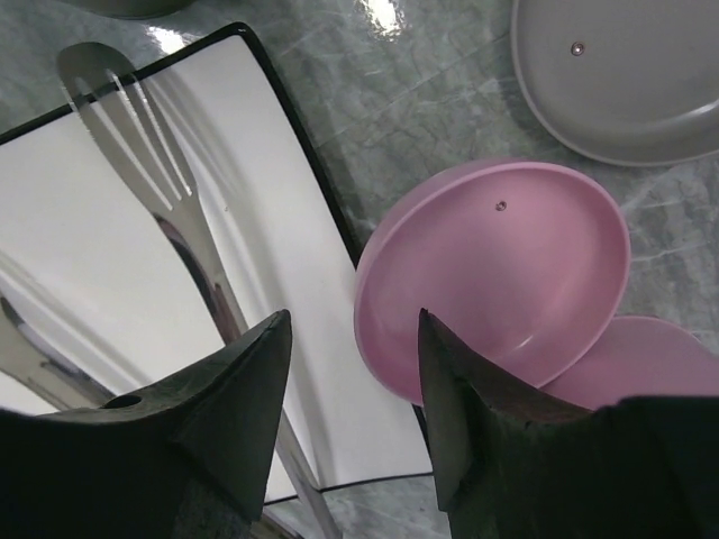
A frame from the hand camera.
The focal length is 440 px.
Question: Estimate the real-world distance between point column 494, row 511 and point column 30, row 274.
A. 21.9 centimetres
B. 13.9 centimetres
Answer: A. 21.9 centimetres

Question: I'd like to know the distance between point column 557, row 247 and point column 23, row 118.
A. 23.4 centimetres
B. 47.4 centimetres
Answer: A. 23.4 centimetres

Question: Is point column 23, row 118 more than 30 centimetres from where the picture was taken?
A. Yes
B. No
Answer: B. No

